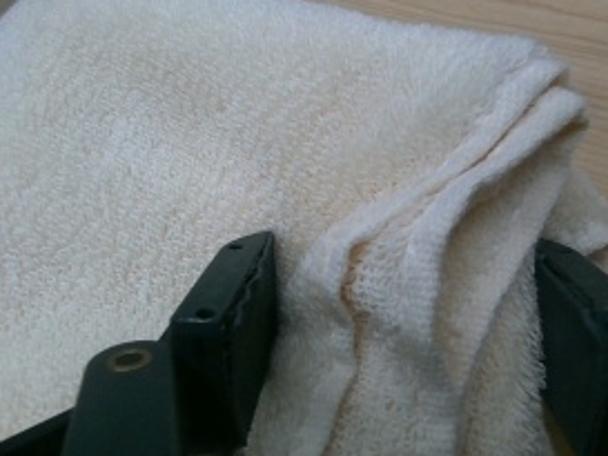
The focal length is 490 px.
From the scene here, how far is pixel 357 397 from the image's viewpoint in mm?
78

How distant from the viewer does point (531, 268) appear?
0.266 feet

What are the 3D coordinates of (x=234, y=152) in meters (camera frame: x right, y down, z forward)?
(-0.014, -0.016, 0.104)

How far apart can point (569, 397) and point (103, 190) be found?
10.0 centimetres

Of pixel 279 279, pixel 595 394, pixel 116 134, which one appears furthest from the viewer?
pixel 116 134

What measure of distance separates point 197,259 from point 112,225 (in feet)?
0.072

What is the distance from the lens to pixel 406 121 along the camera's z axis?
89mm

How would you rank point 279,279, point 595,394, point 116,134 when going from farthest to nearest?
point 116,134
point 279,279
point 595,394

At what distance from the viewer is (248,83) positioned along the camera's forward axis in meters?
0.105

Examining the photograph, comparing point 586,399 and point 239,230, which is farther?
point 239,230

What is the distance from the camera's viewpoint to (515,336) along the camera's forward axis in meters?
0.078

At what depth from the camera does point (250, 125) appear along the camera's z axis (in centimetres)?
10.3

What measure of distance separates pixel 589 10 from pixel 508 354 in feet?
0.373

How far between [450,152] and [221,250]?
0.045 meters

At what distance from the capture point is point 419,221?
0.252ft

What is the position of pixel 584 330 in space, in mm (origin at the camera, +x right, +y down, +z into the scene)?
(40, 15, 65)

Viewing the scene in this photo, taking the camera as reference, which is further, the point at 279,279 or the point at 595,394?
the point at 279,279

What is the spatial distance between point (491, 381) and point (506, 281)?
0.017 metres

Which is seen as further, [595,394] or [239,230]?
[239,230]

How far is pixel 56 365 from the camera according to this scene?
102 millimetres

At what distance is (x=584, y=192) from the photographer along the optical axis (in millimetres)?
103

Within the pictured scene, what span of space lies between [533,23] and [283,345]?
0.121m

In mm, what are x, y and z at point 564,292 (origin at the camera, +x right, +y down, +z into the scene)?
(40, 10, 71)
